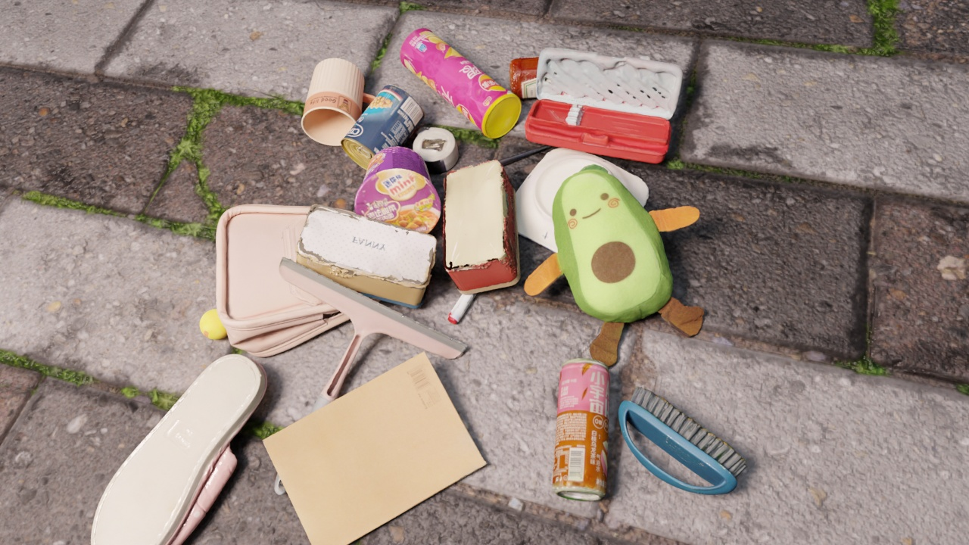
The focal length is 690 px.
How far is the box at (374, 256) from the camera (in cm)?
87.7
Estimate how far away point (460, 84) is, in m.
1.007
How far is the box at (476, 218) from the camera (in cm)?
89.4
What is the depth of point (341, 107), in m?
1.013
